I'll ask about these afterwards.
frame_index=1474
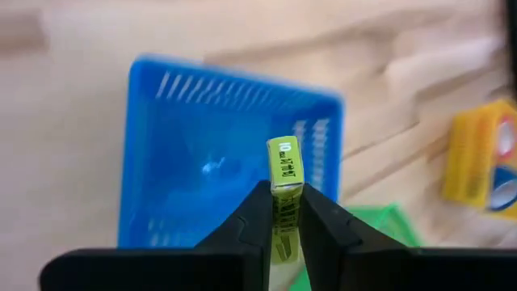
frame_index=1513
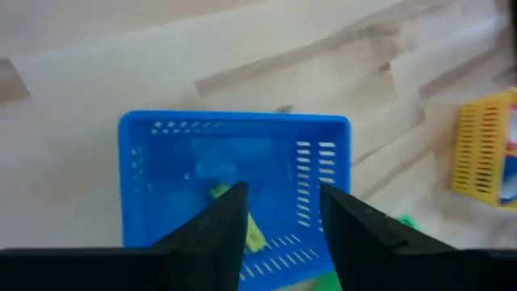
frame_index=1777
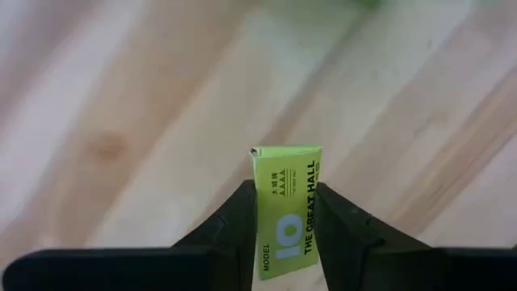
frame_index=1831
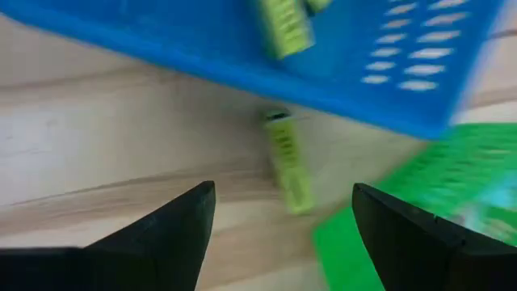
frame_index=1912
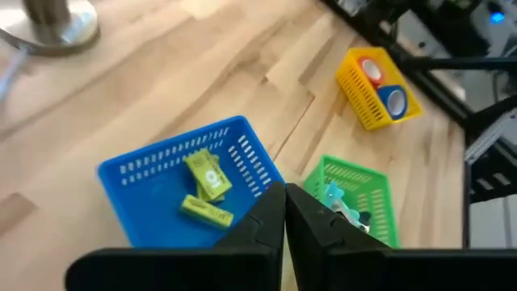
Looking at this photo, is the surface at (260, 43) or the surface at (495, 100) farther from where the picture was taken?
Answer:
surface at (495, 100)
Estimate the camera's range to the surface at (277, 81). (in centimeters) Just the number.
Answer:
44.2
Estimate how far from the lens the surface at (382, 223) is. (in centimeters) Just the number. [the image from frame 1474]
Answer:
23.7
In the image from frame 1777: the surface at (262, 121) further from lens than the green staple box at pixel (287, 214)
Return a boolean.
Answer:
True
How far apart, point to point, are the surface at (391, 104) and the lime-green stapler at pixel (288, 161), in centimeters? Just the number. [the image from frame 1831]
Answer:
6.3
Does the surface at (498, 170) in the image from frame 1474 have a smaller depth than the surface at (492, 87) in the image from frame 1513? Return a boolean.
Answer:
True
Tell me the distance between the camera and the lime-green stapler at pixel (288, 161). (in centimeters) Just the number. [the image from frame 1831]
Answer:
15.5
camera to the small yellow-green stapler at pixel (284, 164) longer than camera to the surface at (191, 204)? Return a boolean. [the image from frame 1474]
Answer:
False
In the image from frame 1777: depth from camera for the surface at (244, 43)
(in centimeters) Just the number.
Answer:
14.0
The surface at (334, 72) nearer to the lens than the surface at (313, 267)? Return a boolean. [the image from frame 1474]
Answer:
False
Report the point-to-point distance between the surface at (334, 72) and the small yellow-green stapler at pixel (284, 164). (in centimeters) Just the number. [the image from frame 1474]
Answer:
21.7
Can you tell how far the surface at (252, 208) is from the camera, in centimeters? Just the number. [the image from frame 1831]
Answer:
17.3
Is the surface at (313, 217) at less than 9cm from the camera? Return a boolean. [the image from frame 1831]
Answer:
False
